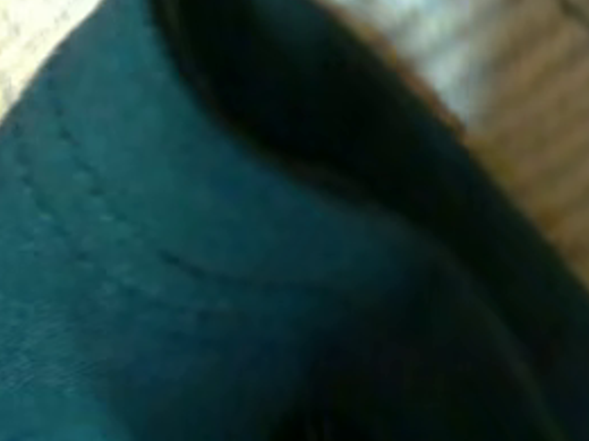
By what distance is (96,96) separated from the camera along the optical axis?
0.090 meters

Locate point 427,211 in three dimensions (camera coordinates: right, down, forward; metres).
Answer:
(0.016, -0.001, 0.086)

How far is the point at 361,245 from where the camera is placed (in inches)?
3.41

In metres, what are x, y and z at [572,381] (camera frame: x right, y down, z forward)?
(0.033, 0.019, 0.086)

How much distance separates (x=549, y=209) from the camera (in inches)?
3.30

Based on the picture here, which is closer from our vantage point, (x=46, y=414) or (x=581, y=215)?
(x=581, y=215)

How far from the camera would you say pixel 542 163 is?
0.271 feet

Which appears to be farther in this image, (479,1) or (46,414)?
(46,414)

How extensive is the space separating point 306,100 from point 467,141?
0.063 feet

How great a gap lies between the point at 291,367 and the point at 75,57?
47 millimetres

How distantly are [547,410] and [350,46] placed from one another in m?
0.049

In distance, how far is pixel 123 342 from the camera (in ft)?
0.317

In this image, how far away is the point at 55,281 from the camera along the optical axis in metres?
0.097

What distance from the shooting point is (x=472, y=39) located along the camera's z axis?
0.266 ft

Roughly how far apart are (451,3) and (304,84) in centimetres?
1.9

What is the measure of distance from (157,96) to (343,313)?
3.4 centimetres

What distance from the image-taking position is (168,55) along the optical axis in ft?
0.280

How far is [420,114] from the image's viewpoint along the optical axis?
8.3 centimetres

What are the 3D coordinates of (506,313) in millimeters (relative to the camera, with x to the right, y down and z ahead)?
(25, 11, 86)

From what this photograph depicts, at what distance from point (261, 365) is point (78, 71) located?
0.043 metres
